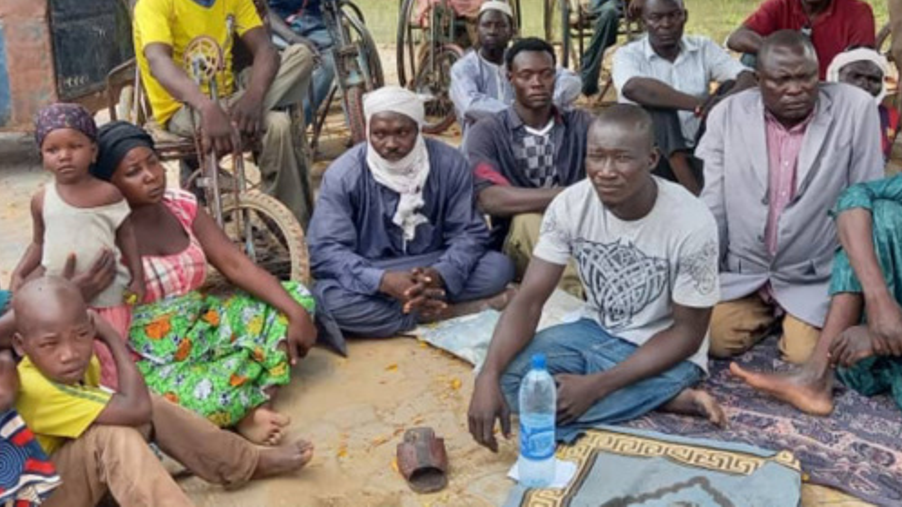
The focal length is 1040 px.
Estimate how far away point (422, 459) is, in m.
3.012
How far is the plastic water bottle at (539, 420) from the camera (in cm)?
288.7
